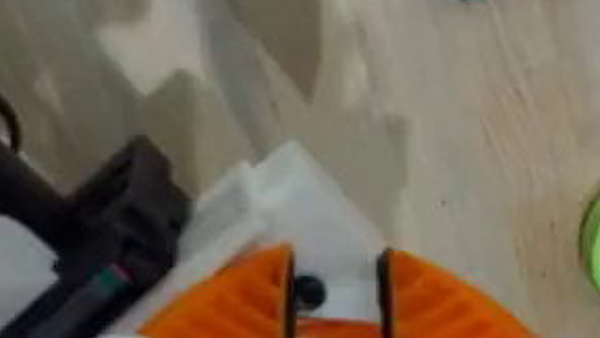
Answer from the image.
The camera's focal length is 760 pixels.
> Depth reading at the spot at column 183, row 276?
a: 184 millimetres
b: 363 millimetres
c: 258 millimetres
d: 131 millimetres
a
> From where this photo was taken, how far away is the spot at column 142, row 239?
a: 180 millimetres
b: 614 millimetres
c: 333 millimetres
a
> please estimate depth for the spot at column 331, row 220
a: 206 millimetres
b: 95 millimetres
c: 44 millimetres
a
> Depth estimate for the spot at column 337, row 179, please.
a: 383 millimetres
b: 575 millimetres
a
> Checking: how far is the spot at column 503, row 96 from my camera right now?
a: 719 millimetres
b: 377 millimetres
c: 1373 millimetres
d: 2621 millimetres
b
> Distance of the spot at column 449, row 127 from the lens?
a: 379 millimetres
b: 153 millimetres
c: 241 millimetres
a
